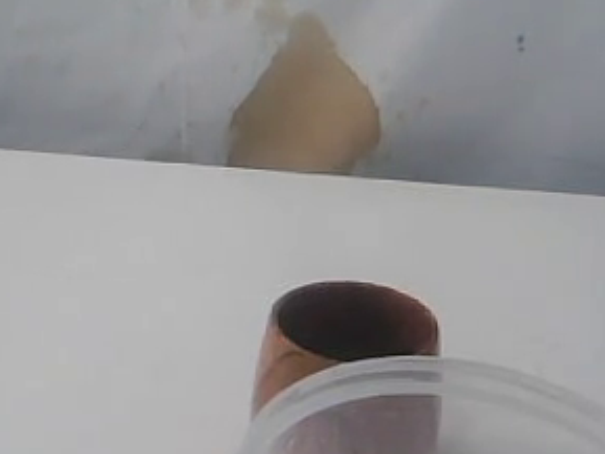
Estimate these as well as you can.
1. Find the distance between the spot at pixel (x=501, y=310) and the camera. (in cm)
58.5
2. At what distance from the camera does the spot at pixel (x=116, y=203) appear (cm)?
69.3
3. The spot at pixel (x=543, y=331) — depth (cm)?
56.6
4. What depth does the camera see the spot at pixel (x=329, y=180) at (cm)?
75.8
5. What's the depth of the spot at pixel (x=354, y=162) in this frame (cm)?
79.9
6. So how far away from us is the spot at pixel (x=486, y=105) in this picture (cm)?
78.1
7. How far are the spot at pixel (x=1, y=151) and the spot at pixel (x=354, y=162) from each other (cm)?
26.7
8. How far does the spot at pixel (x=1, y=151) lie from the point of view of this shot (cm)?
76.7
